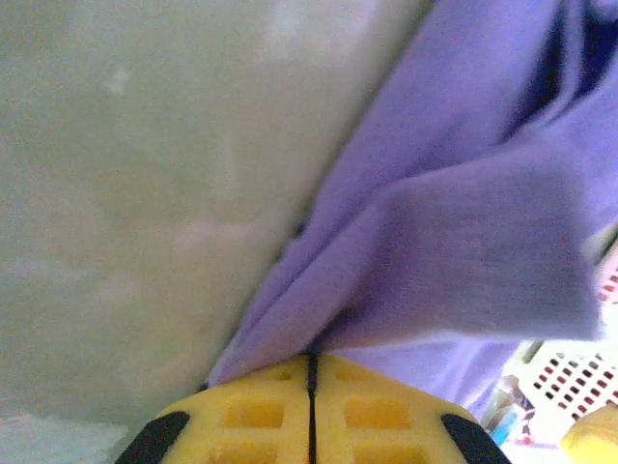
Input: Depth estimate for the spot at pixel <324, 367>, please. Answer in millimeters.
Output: 81 mm or so.
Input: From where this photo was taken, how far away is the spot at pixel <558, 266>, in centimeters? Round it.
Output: Depth: 8 cm.
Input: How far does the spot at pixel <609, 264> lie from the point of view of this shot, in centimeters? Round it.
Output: Around 38 cm.
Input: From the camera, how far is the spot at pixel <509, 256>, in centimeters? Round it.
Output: Looks like 8 cm.
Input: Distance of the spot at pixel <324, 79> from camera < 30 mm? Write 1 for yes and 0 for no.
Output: 0
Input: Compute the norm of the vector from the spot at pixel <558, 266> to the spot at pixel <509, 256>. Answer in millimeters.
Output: Best guess: 11 mm.
